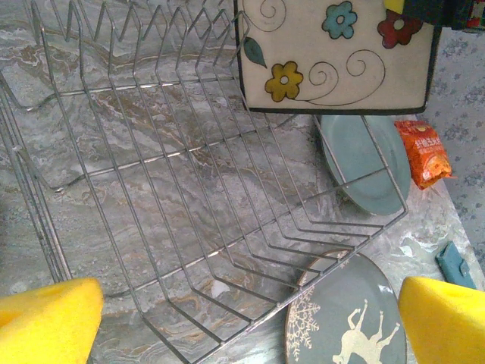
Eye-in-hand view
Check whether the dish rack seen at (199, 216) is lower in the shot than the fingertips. No.
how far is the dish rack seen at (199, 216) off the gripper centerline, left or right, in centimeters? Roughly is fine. Roughly 6cm left.
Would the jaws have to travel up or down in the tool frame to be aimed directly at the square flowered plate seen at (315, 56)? It's up in the gripper's frame.
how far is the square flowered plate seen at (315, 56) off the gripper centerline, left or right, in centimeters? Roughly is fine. Roughly 7cm right.
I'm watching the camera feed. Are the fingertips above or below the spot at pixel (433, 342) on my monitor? The fingertips appear above the spot at pixel (433, 342) in the frame.
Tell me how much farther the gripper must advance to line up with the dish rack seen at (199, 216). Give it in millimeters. 217mm.
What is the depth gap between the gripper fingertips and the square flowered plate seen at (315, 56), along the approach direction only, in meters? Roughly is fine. 0.28m more.
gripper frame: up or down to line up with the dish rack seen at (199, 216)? It's down in the gripper's frame.
